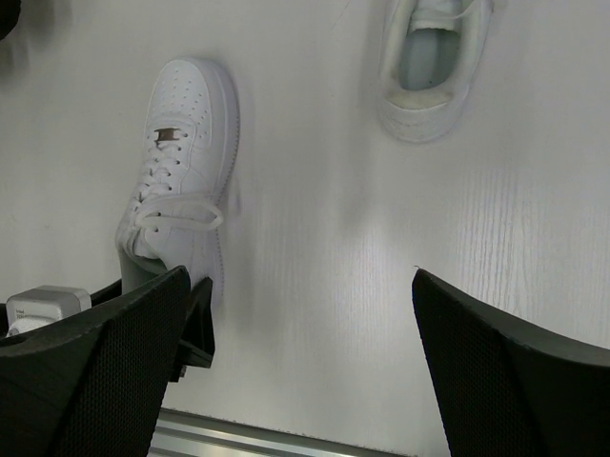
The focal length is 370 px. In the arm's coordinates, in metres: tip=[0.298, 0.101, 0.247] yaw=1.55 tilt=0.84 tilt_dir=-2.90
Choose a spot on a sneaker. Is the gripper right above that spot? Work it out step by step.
Sneaker: pixel (433, 37)
Going straight down, the gripper lands at: (367, 229)
Offset right in the image ≈ 0.057 m
Offset up in the image ≈ 0.166 m
Image right, in the arm's axes = (cos(yaw), sin(yaw)) = (cos(1.55), sin(1.55)) = (0.021, 1.000)
Image up, in the arm's axes = (-sin(yaw), cos(yaw)) = (-1.000, 0.021)
Move = offset right × image right + offset up × image up = 0.057 × (0.021, 1.000) + 0.166 × (-1.000, 0.021) = (-0.165, 0.060) m
Target = tip + move = (0.298, 0.101) + (-0.165, 0.060) = (0.133, 0.161) m
Distance to move = √((-0.165)² + 0.060²) = 0.176 m
Lined up (within 0.02 m)? 0.176 ≥ 0.02, so no
